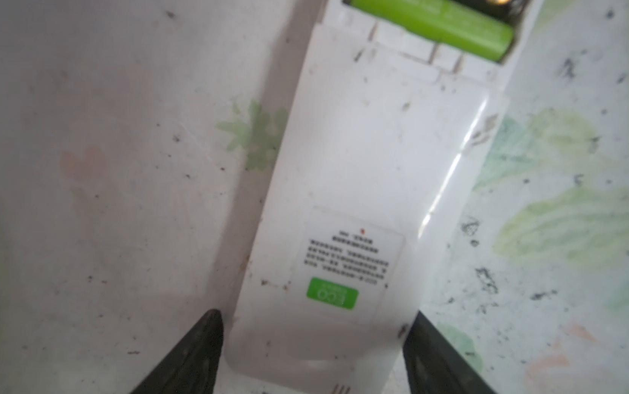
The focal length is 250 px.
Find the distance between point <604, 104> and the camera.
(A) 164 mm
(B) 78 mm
B
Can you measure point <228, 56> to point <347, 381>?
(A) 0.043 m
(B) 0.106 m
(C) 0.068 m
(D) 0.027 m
B
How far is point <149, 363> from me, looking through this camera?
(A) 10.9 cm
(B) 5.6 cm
A
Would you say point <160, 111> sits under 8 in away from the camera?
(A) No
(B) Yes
B
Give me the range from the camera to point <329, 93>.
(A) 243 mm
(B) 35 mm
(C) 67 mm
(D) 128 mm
C
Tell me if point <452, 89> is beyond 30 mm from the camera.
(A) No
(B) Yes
B
